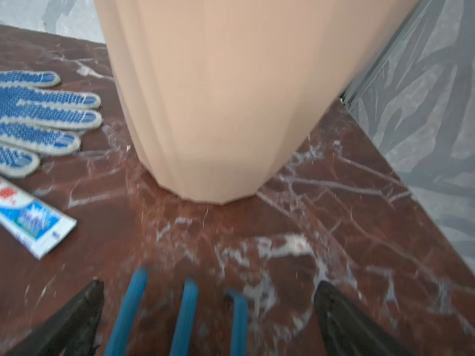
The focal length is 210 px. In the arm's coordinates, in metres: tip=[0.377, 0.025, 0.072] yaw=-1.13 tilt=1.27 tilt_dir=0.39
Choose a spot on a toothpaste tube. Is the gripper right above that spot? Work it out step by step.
Toothpaste tube: pixel (38, 225)
Spot straight below the gripper: (194, 323)
Error right in the image ~ -0.116 m
Error up in the image ~ 0.048 m
Image right, in the arm's axes = (cos(yaw), sin(yaw)) = (cos(-1.13), sin(-1.13)) = (0.427, -0.904)
Image up, in the arm's axes = (-sin(yaw), cos(yaw)) = (0.904, 0.427)
Move = error right * image right + error up * image up = -0.116 * (0.427, -0.904) + 0.048 * (0.904, 0.427) = (-0.006, 0.125) m
Goal = tip + move = (0.377, 0.025) + (-0.006, 0.125) = (0.371, 0.150) m
Distance to move = sqrt((-0.006)**2 + 0.125**2) = 0.125 m
Lined up (within 0.02 m)? 0.125 >= 0.02, so no
